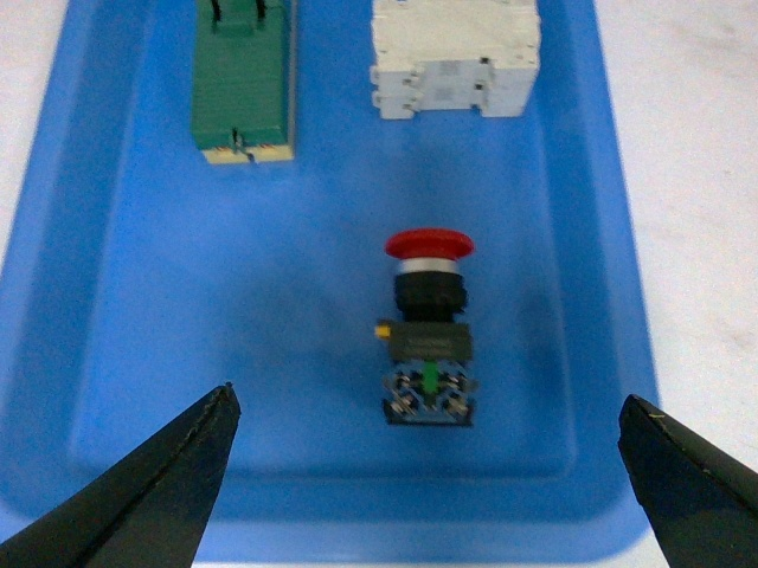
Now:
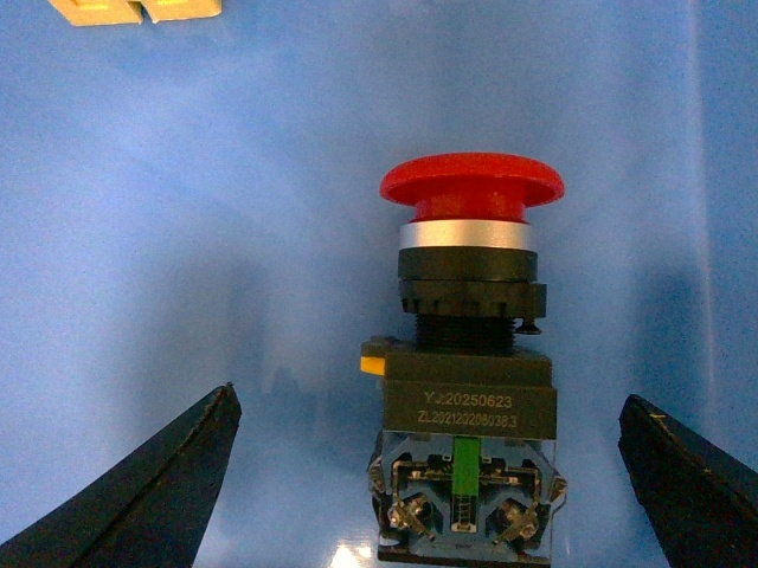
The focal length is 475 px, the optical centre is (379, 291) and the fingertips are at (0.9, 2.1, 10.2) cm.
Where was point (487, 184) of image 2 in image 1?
[437, 242]
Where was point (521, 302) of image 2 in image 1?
[454, 297]
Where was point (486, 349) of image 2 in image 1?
[438, 321]
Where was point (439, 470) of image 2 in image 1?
[417, 379]
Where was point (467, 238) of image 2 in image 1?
[428, 267]
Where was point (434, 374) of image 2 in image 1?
[413, 332]
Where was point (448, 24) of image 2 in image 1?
[417, 162]
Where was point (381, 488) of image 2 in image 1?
[389, 389]
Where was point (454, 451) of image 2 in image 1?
[424, 368]
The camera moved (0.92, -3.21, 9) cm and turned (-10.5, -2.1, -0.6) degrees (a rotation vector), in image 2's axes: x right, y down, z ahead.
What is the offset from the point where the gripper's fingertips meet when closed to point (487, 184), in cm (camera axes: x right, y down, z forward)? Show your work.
Match in image 1: (437, 242)
Lens distortion: small
Without the rotation = (437, 242) rotated by (10.5, 2.1, 0.6) degrees = (458, 152)
Parallax in y = 152 − 184 = -32 px
Pixels from centre = 152 − 291 = -139 px
Depth = (focal length × move down − pixels from centre × move ahead) ÷ parallax = (475 × (-3.21) − (-139) × 9) ÷ (-32) = (-1524.75 − (-1251)) ÷ (-32) = -273.75 ÷ (-32) = 8.6 cm
Right of the camera = (x − centre x) × depth ÷ focal length = (487 − 379) × 8.6 ÷ 475 = 2.0 cm
Down from the camera = (y − centre y) × depth ÷ focal length = (184 − 291) × 8.6 ÷ 475 = -1.9 cm
Offset = (right, down, depth) − fingertips = (2.0, -1.9, 8.6) − (0.9, 2.1, 10.2) = (1.1, -4.0, -1.6) cm
Between the fingers? no
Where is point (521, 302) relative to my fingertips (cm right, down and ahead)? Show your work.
Match in image 1: (454, 297)
Lens distortion: small
Without the rotation = (454, 297) rotated by (10.5, 2.1, 0.6) degrees = (474, 210)
Parallax in y = 210 − 302 = -92 px
Pixels from centre = 210 − 291 = -81 px
Depth = (focal length × move down − pixels from centre × move ahead) ÷ parallax = (475 × (-3.21) − (-81) × 9) ÷ (-92) = (-1524.75 − (-729)) ÷ (-92) = -795.75 ÷ (-92) = 8.6 cm
Right of the camera = (x − centre x) × depth ÷ focal length = (521 − 379) × 8.6 ÷ 475 = 2.6 cm
Down from the camera = (y − centre y) × depth ÷ focal length = (302 − 291) × 8.6 ÷ 475 = 0.2 cm
Offset = (right, down, depth) − fingertips = (2.6, 0.2, 8.6) − (0.9, 2.1, 10.2) = (1.7, -1.9, -1.6) cm
Between the fingers? no
